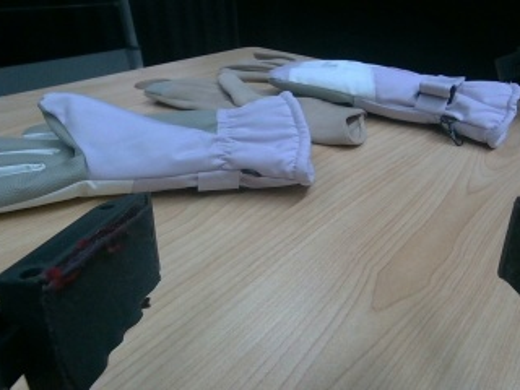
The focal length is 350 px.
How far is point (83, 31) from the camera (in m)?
0.84
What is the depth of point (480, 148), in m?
0.30
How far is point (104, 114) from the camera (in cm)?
23.3
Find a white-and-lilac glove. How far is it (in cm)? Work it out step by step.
Pixel: (472, 106)
Edge pixels: (271, 83), (513, 116)
Apparent span = √((513 - 271)² + (116 - 83)²) = 244 px
True span ≈ 22.7 cm
Distance = focal length · true span / apparent span = 350 · 22.7 / 244 = 32.6 cm
